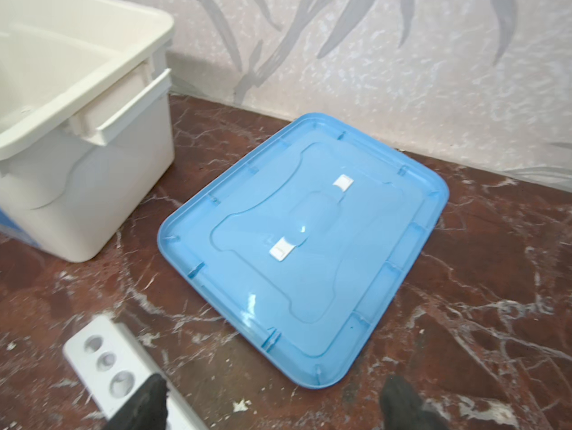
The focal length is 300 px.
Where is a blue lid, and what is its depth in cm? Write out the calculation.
Position in the image: (307, 242)
Opposite edges: (213, 181), (394, 296)
Size in pixels = sqrt((394 - 213)**2 + (296 - 181)**2) = 214 px
Physical size ~ 25.5 cm
Depth = focal length * physical size / size in pixels = 300 * 25.5 / 214 = 35.7 cm
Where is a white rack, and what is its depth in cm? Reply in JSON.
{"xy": [104, 359], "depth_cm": 24.0}
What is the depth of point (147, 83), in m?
0.288
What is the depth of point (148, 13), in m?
0.318
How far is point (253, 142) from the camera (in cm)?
47.4
